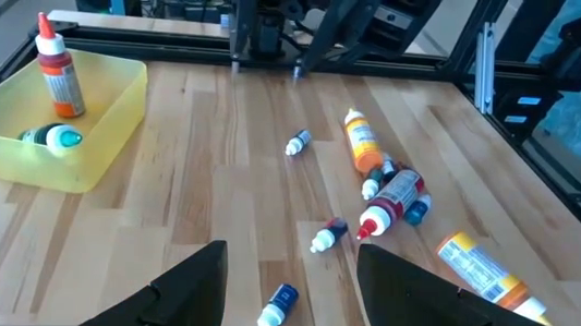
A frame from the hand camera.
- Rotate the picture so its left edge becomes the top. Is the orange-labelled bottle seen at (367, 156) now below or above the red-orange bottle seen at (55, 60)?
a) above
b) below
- b
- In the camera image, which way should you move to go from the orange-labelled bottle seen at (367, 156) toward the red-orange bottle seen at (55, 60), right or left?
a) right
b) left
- b
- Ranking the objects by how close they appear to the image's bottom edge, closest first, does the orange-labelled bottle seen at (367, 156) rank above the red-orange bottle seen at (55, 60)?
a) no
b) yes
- b
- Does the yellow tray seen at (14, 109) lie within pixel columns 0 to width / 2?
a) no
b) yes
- b
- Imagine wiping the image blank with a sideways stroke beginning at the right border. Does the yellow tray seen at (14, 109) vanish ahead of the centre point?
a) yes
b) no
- b
